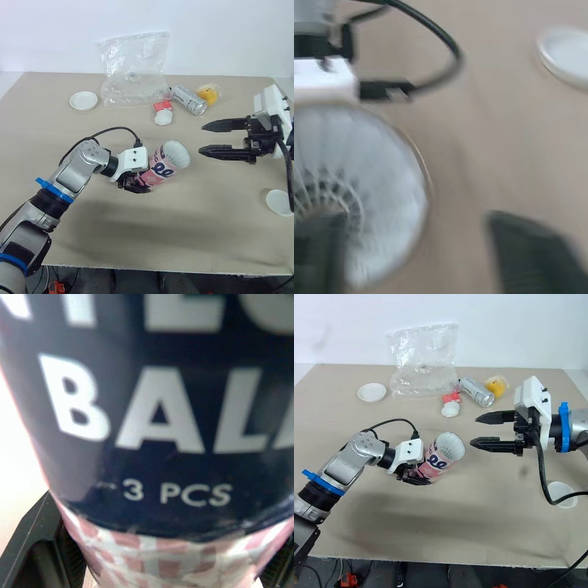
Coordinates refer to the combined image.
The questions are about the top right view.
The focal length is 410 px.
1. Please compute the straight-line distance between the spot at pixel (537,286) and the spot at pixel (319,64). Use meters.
~0.162 m
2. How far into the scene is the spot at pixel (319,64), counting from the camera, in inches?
~7.8 in
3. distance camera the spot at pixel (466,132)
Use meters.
~0.391 m
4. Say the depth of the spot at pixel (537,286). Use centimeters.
~7.3 cm
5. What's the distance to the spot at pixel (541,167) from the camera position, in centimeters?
~39.1 cm
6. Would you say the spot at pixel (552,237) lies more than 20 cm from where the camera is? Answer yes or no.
no
